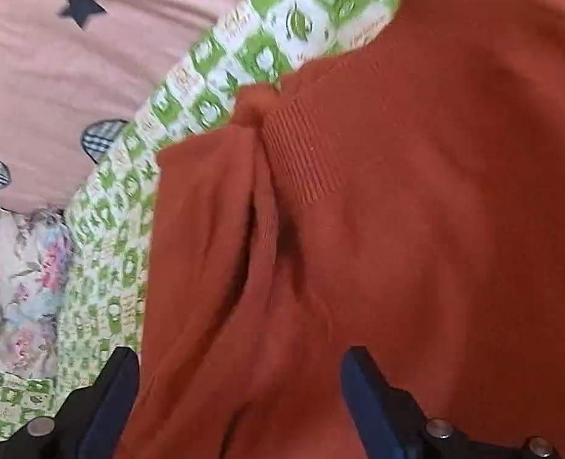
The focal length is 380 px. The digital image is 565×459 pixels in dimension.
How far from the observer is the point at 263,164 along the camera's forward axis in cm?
21.2

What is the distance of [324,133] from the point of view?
0.615 feet

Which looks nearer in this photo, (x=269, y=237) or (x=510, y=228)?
(x=510, y=228)

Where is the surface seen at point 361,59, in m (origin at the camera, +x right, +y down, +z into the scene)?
(0.043, -0.088, 0.179)

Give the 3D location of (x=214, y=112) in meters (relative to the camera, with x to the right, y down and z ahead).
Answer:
(-0.057, -0.103, 0.315)

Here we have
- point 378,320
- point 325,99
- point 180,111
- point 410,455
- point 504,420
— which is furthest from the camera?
point 180,111

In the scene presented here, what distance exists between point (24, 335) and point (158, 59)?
0.574m

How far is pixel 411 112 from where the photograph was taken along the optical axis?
159 mm

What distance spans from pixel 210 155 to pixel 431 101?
0.492 ft

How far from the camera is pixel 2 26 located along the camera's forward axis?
0.251 metres

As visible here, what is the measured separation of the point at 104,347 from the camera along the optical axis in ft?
1.340

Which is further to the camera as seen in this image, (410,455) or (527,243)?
(527,243)

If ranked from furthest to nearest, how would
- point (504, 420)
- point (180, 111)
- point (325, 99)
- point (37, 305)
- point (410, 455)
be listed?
point (37, 305) > point (180, 111) > point (325, 99) > point (504, 420) > point (410, 455)

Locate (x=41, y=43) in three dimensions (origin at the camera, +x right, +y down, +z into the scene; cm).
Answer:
(-22.9, -19.1, 28.2)

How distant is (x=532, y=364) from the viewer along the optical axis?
101 millimetres

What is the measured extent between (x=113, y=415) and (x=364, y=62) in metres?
0.186

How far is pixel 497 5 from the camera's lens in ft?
0.349

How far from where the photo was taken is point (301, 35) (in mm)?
236

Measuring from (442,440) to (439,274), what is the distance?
0.265ft

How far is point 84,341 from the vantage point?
47.5 cm

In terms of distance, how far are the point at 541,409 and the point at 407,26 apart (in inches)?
6.43

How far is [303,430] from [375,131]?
150 mm

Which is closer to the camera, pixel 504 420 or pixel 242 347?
pixel 504 420
